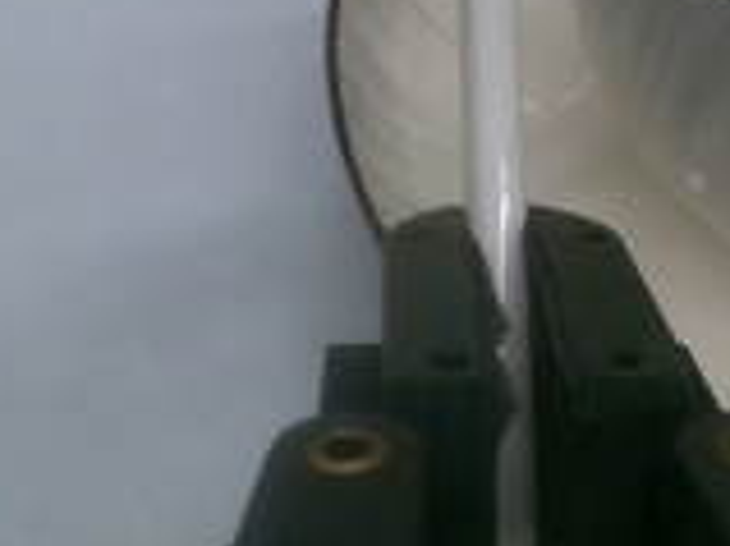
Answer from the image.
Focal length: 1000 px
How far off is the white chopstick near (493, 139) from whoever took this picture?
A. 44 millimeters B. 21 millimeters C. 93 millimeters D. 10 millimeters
C. 93 millimeters
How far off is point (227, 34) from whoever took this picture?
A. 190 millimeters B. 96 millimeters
A. 190 millimeters
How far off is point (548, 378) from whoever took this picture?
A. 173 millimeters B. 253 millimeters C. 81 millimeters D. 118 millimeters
C. 81 millimeters
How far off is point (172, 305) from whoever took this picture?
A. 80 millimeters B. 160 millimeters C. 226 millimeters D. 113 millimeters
B. 160 millimeters
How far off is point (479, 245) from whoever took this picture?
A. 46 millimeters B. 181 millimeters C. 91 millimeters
C. 91 millimeters
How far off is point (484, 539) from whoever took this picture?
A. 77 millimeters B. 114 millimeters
A. 77 millimeters
